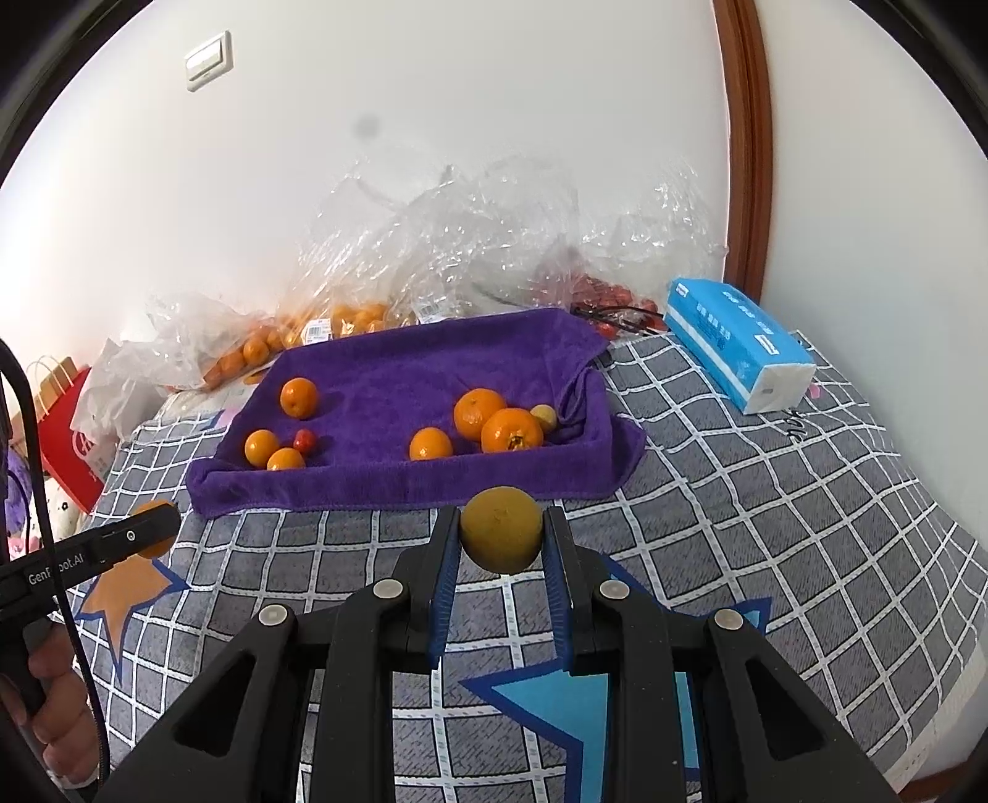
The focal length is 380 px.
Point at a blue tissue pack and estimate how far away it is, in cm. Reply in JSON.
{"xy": [733, 347], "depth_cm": 27.6}
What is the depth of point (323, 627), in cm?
6.7
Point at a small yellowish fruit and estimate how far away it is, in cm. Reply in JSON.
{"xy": [544, 416], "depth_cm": 28.2}
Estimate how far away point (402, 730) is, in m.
0.136
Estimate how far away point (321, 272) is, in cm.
43.1
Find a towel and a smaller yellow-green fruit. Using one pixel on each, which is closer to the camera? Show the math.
Towel: at (401, 370), depth ≈ 38.7 cm
Smaller yellow-green fruit: at (502, 530), depth ≈ 10.5 cm
Comparison: 10.5 < 38.7
Answer: smaller yellow-green fruit
